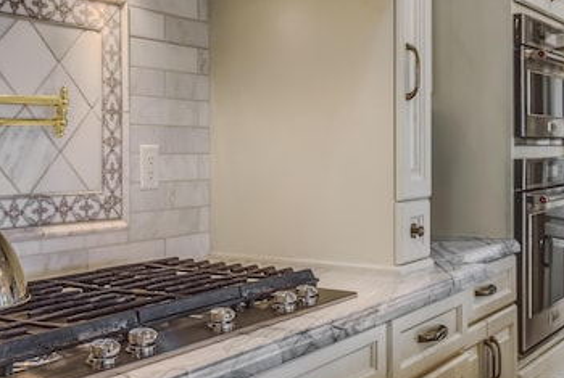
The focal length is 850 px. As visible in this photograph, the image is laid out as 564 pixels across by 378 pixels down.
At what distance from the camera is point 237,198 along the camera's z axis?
243 centimetres

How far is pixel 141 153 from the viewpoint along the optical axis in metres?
2.19

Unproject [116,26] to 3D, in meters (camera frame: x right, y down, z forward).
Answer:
(-0.41, -0.41, 2.09)

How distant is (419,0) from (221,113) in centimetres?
64

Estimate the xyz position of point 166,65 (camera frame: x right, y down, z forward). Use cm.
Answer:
(-31, -34, 228)

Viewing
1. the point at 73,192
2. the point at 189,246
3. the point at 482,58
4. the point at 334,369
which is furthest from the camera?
the point at 482,58

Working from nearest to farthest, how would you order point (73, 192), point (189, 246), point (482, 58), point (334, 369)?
point (334, 369), point (73, 192), point (189, 246), point (482, 58)

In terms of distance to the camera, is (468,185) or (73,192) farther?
(468,185)

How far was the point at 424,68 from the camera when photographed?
2.36 meters

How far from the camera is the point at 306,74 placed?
2.33m

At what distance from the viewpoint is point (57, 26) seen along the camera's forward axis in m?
1.92

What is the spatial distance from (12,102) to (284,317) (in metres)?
0.75

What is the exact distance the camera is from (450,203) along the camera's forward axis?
2897 mm

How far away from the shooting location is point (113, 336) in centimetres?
137

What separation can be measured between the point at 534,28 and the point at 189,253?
1.43 meters

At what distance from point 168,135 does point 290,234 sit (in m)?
0.44

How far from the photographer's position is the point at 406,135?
7.43 ft

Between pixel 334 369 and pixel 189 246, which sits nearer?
pixel 334 369

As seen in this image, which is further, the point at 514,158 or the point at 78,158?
the point at 514,158

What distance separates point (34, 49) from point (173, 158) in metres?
0.57

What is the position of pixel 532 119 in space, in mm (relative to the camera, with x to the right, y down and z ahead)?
(836, -232, 2843)

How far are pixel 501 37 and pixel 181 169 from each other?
3.89 ft

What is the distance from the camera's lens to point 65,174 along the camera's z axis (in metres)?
1.96
